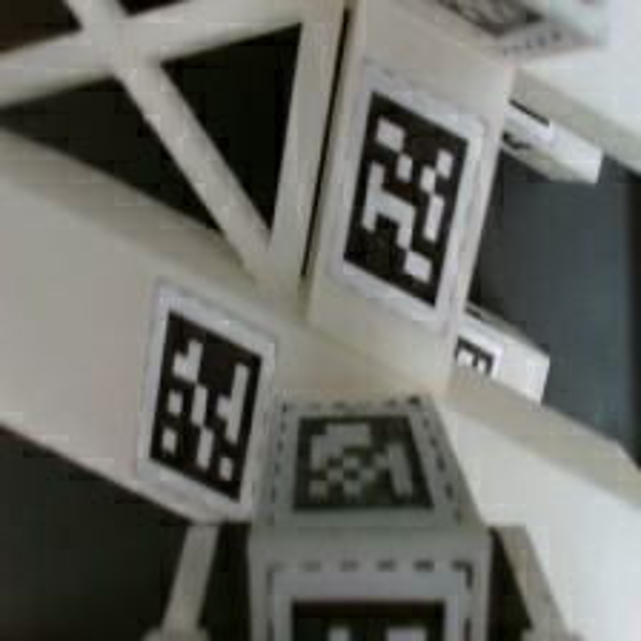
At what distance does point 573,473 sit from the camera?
0.104 m

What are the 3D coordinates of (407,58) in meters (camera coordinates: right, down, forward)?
(0.017, -0.030, 0.093)

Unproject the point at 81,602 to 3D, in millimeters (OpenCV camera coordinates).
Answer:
(-116, 77, 216)

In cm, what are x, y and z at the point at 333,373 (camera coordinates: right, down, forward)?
(0.2, 0.7, 10.2)

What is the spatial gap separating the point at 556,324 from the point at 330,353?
0.460 feet

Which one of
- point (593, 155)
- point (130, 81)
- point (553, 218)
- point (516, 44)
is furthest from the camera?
point (553, 218)

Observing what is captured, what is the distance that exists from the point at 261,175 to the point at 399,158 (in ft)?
0.338

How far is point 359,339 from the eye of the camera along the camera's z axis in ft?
0.331

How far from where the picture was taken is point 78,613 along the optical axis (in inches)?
8.55

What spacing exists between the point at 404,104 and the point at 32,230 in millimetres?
80

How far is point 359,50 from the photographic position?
0.304 feet

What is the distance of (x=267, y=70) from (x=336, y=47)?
0.090m

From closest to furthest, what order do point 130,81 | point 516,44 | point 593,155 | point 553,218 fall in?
point 516,44
point 130,81
point 593,155
point 553,218

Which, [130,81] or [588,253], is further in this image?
[588,253]

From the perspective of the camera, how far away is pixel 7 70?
10.3cm

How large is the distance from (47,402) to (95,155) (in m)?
0.102

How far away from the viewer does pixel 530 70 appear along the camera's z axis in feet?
0.304

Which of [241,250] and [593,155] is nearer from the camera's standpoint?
[241,250]

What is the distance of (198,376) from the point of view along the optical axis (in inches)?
4.01

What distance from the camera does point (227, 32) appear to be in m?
0.103

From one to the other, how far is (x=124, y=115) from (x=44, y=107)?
3.2 centimetres

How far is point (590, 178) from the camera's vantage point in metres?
0.172

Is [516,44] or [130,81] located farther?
[130,81]
